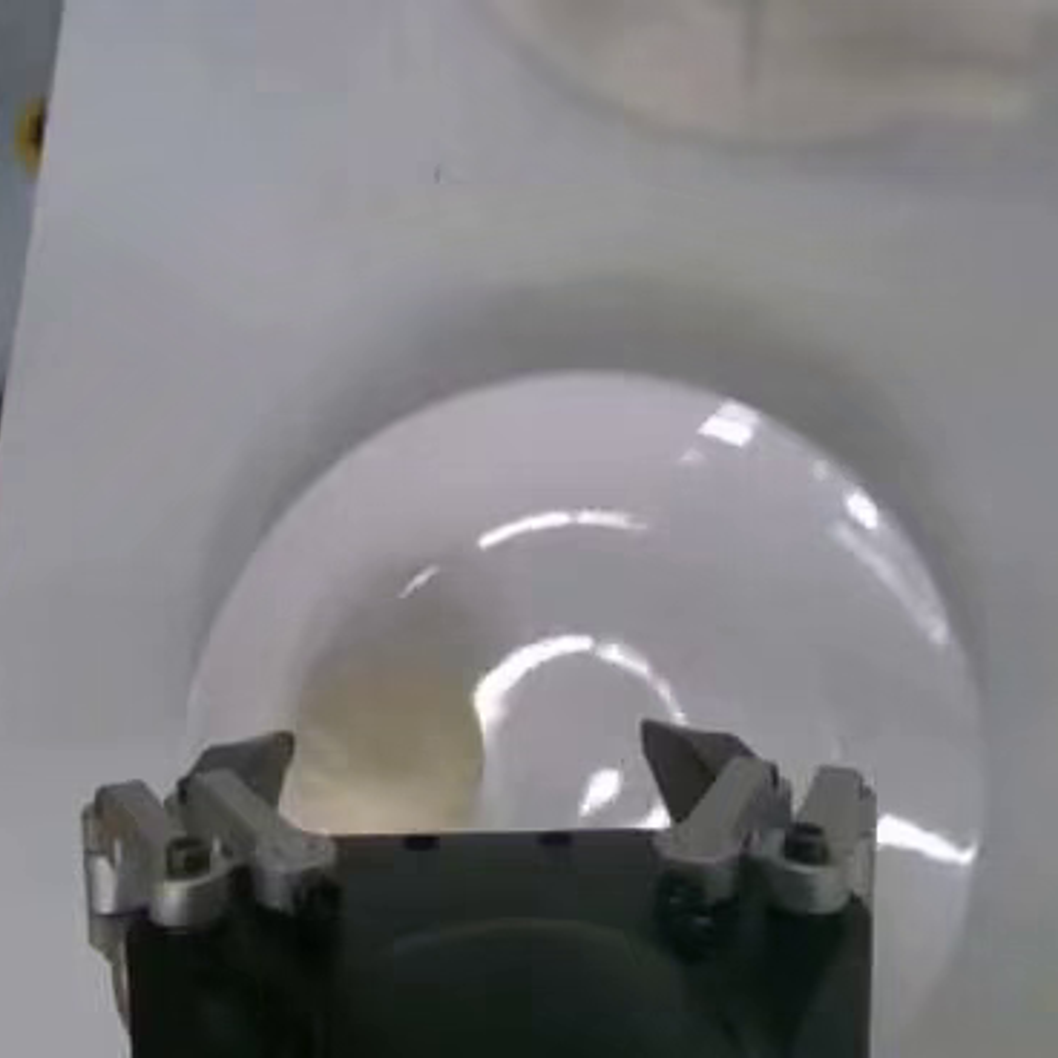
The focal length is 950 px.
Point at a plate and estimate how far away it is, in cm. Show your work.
Position in the image: (585, 559)
Edges: (279, 521), (981, 787)
Apparent size = √((981 - 279)² + (787 - 521)²) = 751 px
Physical size ≈ 30.2 cm
Depth = focal length × physical size / apparent size = 950 × 30.2 / 751 = 38.2 cm
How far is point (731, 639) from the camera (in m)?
0.393
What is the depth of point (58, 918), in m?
0.382
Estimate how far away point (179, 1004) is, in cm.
13.4
